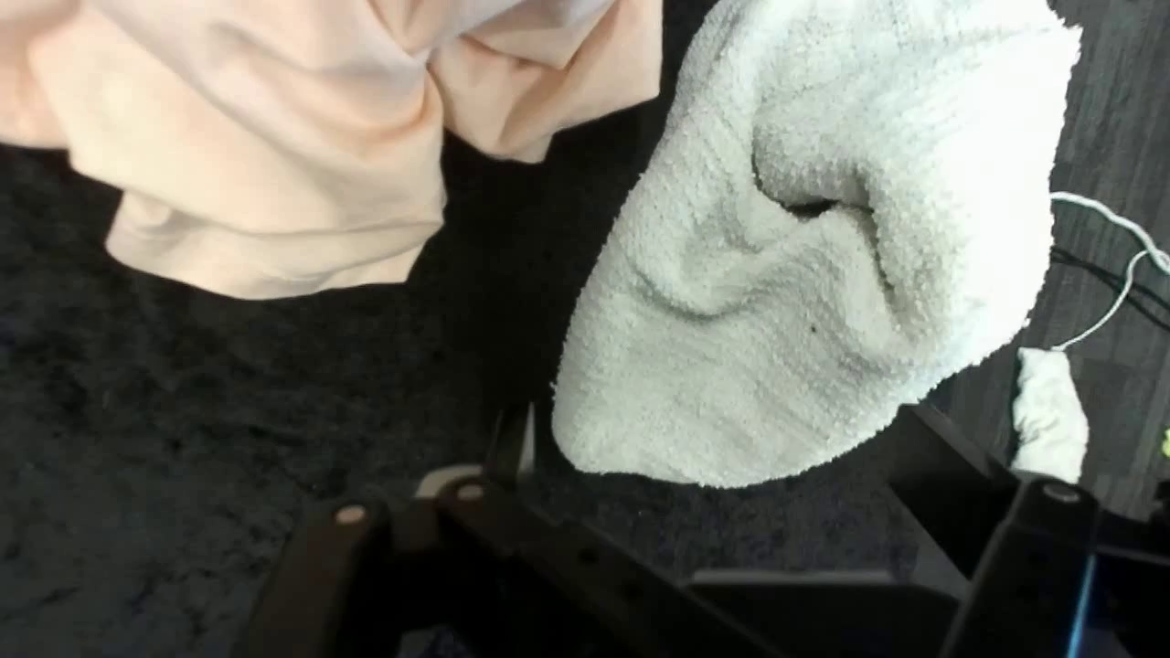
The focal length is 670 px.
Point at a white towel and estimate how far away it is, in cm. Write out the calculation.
Position in the image: (795, 302)
Edge pixels: (623, 208), (1045, 268)
Apparent size = √((1045 - 623)² + (268 - 208)²) = 426 px
Real size ≈ 13.5 cm
Depth = focal length · real size / apparent size = 670 · 13.5 / 426 = 21.2 cm
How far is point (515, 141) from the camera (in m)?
0.206
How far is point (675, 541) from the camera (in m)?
0.279
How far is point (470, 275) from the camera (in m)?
0.240
